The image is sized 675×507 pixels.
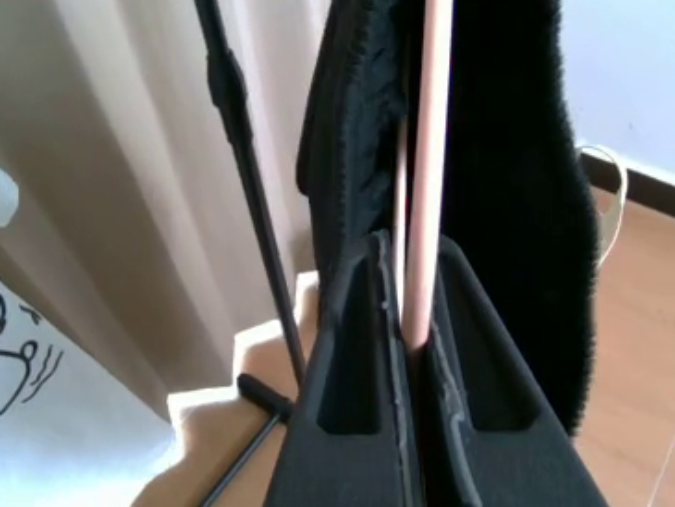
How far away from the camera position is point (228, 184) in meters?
1.015

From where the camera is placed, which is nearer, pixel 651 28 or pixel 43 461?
pixel 43 461

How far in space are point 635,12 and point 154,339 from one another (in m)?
1.171

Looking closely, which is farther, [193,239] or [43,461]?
[193,239]

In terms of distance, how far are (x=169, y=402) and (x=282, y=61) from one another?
2.266 ft

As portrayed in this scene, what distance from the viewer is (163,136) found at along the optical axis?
90.4cm

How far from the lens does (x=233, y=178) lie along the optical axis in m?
1.007

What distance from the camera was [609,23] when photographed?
1310mm

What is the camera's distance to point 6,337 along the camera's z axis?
0.543 m

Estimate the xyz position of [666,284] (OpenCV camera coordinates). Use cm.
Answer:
(77.5, 7.1, 138.4)

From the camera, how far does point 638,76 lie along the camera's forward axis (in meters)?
1.340

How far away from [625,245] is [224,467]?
42.46 inches

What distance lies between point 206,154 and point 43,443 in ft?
1.616

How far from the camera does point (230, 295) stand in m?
1.227

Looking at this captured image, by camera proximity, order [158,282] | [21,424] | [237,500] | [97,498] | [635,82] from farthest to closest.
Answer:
[635,82] → [237,500] → [158,282] → [97,498] → [21,424]

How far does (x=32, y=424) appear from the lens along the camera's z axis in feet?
1.995

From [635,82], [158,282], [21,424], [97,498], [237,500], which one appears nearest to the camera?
[21,424]

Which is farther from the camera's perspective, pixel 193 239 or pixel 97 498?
pixel 193 239

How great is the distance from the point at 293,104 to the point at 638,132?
875 millimetres

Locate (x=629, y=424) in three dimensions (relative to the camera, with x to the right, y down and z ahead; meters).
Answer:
(0.584, 0.341, 1.167)

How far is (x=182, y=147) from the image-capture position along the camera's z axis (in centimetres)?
93.1

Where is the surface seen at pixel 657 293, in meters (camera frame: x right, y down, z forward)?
(0.744, 0.092, 1.367)

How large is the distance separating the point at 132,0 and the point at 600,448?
43.20 inches
